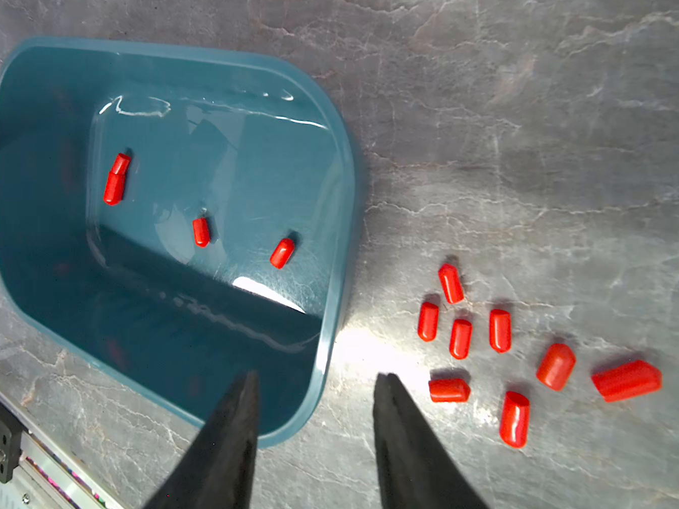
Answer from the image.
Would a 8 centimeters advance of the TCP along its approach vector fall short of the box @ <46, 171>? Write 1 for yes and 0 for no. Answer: 1
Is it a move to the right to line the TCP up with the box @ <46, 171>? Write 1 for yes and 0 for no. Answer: 0
